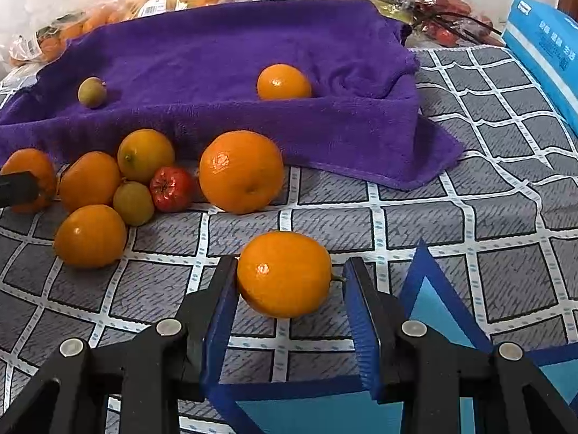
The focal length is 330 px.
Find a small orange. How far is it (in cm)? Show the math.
Location: (283, 270)
Edges: (237, 266), (330, 282)
Size in pixels = sqrt((330 - 237)^2 + (282 - 266)^2) = 94 px
Real size: about 3.1 cm
Distance = focal length * real size / size in pixels = 330 * 3.1 / 94 = 10.9 cm
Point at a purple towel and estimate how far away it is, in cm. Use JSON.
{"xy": [178, 73], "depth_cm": 27.5}
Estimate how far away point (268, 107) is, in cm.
17.3
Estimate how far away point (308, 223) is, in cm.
14.9
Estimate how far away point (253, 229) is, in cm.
15.5
